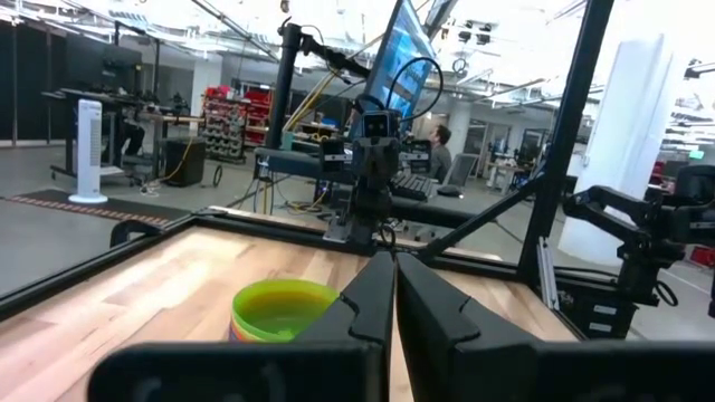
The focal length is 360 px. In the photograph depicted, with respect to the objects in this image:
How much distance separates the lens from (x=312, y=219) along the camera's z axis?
812mm

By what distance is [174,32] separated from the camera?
468.8cm

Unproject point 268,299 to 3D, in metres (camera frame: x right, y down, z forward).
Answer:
(-0.098, 0.102, 0.387)

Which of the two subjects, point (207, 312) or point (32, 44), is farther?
point (32, 44)

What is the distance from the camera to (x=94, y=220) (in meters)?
2.827

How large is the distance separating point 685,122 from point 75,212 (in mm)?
5934

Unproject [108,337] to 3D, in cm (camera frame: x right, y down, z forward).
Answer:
(-25.4, 13.4, 36.1)

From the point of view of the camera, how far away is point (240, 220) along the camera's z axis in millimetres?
716

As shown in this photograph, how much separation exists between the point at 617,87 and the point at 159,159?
4483 mm

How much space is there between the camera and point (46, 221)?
8.786ft

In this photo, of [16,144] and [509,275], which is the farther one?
[16,144]

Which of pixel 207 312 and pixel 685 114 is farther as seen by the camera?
pixel 685 114

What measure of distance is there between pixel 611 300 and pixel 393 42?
2.562 feet

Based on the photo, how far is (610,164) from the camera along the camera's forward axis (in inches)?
123.67

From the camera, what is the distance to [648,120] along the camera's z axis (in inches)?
117.18

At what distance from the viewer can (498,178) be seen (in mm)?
4632

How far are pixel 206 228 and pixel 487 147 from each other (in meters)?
4.619

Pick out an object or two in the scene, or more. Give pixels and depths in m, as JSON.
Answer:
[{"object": "green top bowl", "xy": [278, 308], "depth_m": 0.392}]
